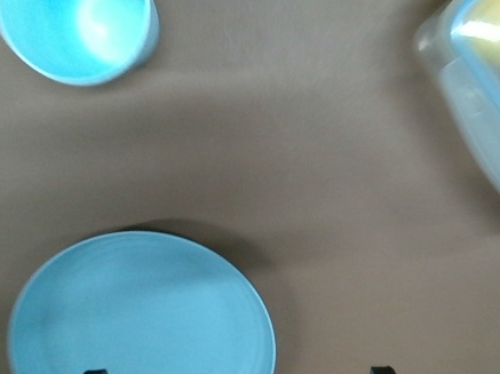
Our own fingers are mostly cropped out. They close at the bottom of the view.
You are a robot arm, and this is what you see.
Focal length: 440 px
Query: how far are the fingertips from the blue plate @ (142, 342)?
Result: around 21.6cm
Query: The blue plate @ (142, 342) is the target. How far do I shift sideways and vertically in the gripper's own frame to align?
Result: left 9.0cm, down 6.7cm
